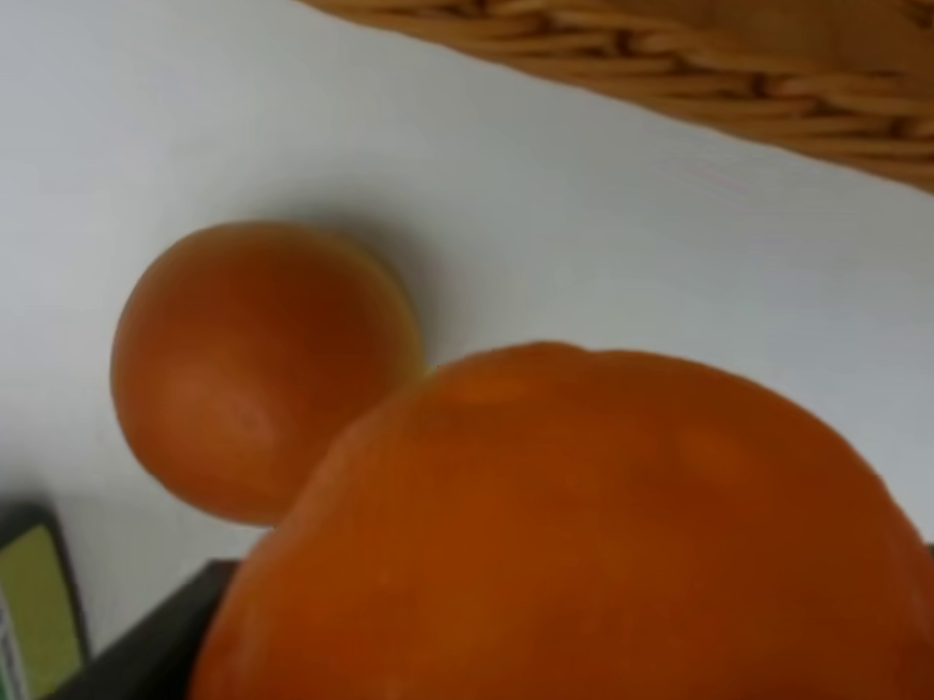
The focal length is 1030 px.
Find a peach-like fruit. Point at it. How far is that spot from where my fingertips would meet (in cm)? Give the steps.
Where the fingertips would meet: pixel (585, 609), depth ~ 12.0 cm
Peach-like fruit: pixel (258, 364), depth ~ 20.2 cm
Forward = object depth - fingertip depth = 20.2 - 12.0 = 8.2 cm
Right of the fingertips ~ -6.1 cm
Down from the fingertips ~ -2.7 cm
Distance = sqrt(forward**2 + right**2 + down**2) = sqrt(8.2**2 + (-6.1)**2 + (-2.7)**2) = 10.6 cm
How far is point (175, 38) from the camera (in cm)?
24.5
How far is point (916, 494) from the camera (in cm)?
26.1
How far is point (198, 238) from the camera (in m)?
0.220
